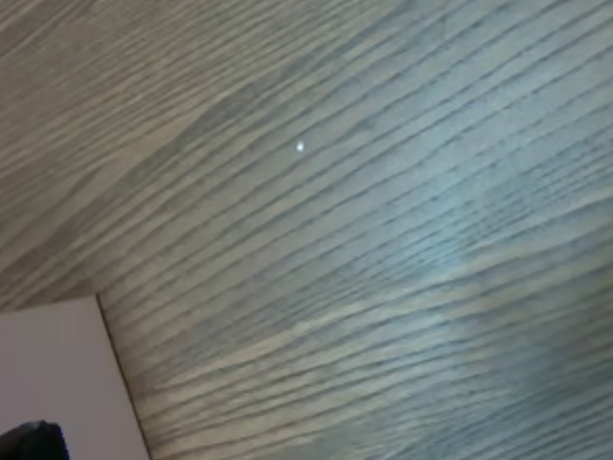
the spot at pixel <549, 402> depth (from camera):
0.299 m.
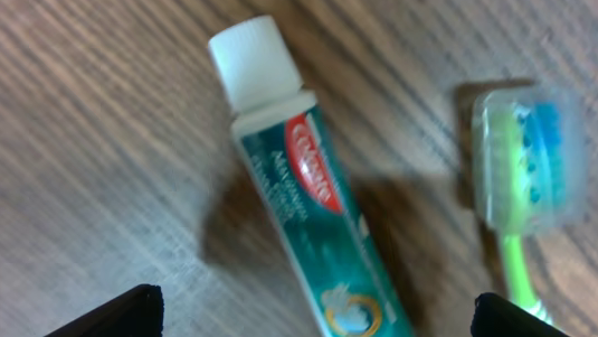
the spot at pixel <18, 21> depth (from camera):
0.103 m.
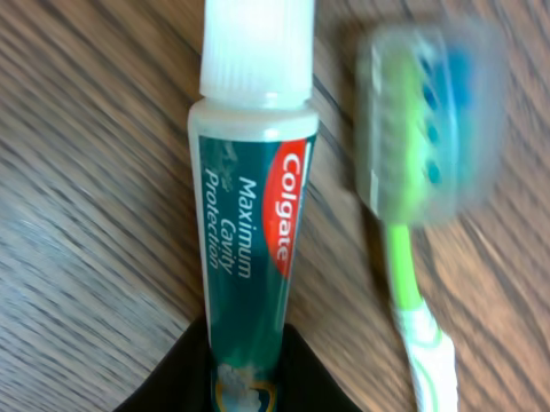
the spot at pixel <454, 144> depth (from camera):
0.074 m.
